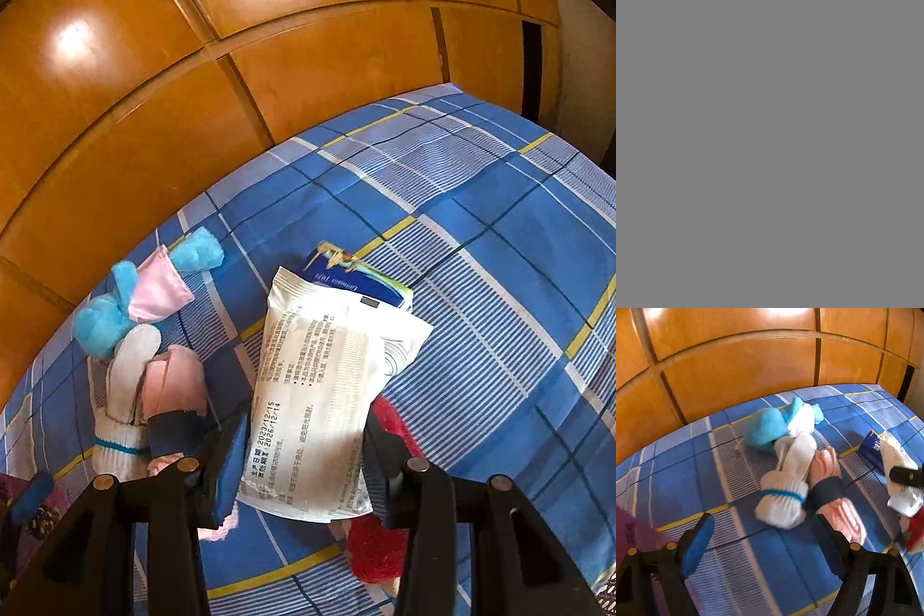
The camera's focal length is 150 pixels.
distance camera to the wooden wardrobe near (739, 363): 27.5 cm.
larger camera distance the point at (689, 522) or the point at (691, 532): The point at (689, 522).
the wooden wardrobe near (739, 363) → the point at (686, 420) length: 18.0 cm.
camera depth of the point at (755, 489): 19.4 cm.
